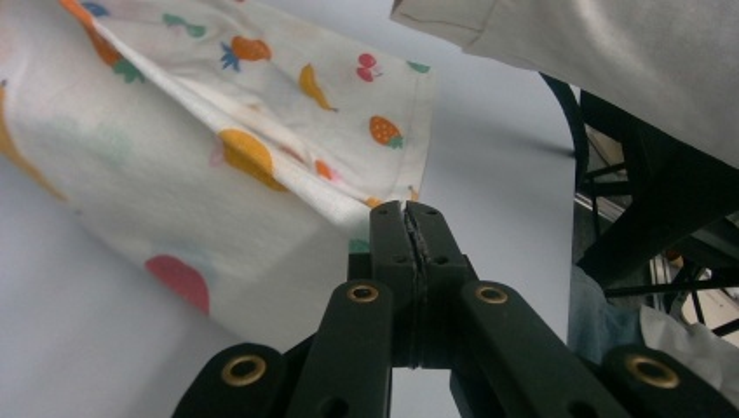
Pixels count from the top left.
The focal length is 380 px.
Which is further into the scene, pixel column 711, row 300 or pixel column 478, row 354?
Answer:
Probably pixel column 711, row 300.
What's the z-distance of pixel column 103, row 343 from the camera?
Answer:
14.5 cm or so.
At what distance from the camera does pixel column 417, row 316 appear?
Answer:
Its depth is about 8.2 cm.
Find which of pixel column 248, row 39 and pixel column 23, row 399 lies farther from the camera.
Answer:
pixel column 248, row 39
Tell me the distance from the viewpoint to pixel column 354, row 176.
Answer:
About 22.5 cm.
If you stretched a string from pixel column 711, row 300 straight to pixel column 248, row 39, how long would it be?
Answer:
The distance is about 144.6 cm.
